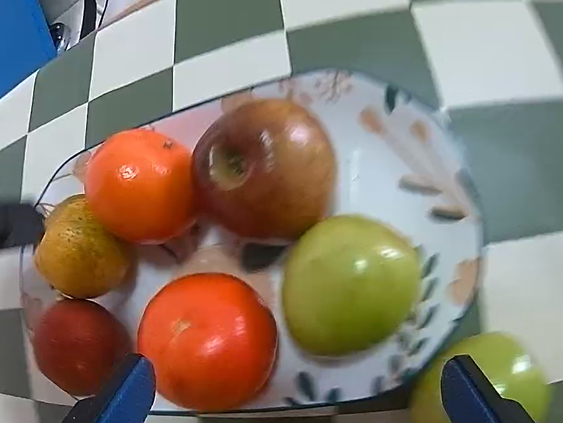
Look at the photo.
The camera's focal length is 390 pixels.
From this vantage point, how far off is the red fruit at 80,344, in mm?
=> Around 170mm
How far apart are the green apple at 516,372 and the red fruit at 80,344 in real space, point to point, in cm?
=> Around 19.6cm
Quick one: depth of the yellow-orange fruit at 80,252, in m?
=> Around 0.175m
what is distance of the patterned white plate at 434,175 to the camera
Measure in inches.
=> Around 6.7in
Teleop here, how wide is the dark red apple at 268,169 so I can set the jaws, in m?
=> Around 0.058m
